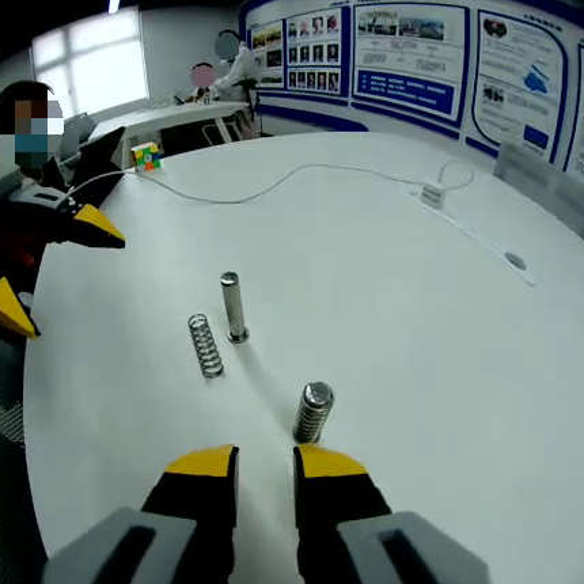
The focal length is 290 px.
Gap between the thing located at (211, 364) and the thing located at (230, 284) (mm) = 10
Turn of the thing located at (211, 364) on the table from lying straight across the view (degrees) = 63
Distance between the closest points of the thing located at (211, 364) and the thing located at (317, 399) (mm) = 66
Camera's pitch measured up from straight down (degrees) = 47
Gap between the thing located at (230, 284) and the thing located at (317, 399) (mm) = 80
